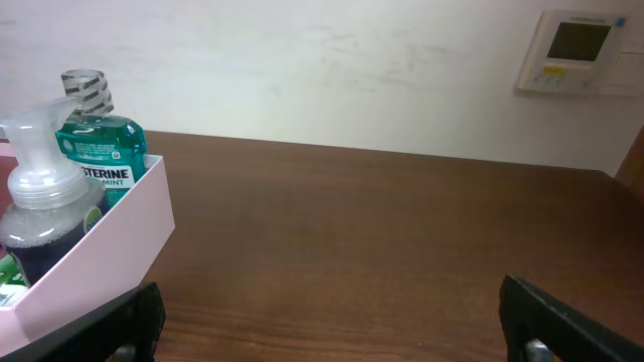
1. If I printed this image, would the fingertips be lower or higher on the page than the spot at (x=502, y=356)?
higher
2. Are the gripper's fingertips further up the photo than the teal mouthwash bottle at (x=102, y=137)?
no
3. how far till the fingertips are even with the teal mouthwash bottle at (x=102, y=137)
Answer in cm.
20.4cm
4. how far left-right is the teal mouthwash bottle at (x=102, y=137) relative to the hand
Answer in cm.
left: 19.4cm
